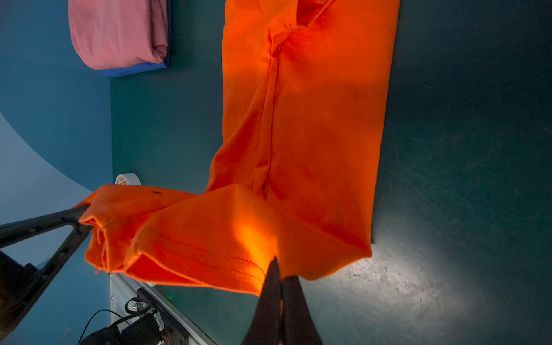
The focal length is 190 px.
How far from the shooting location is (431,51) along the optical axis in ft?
0.541

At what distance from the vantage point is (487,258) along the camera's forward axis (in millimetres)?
154

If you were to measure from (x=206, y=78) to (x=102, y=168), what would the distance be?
466 millimetres

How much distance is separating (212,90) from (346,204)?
253mm

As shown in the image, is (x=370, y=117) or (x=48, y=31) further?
(x=48, y=31)

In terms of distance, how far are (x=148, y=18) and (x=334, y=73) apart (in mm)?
323

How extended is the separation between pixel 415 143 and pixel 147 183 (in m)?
0.500

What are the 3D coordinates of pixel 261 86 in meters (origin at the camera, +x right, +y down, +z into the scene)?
(-0.019, -0.083, 0.231)

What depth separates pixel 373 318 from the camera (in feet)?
0.662

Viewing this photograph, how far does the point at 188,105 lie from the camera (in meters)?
0.344

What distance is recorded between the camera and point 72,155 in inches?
19.65

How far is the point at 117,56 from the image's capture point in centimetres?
36.0

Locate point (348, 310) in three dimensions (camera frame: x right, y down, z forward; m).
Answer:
(0.079, 0.155, 0.215)

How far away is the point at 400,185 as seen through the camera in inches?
7.19

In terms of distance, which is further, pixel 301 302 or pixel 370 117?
pixel 370 117

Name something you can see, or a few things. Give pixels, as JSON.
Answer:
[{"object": "round white label", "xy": [124, 181]}]

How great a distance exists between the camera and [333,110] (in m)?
0.202

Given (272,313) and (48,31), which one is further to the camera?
(48,31)
